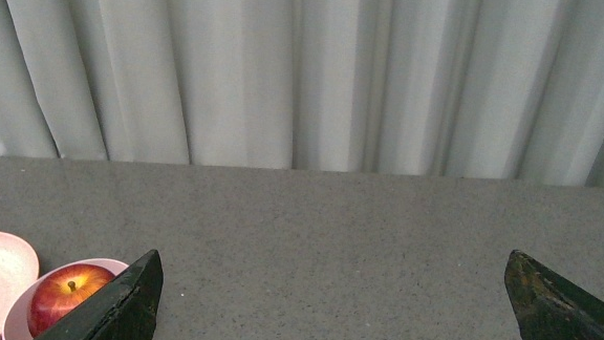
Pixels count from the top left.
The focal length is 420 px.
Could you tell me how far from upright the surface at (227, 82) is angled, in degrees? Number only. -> 4
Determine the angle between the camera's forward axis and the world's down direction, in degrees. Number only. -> 60
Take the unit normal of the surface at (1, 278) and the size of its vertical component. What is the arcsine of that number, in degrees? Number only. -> 86
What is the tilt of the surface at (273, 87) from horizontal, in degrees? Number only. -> 87
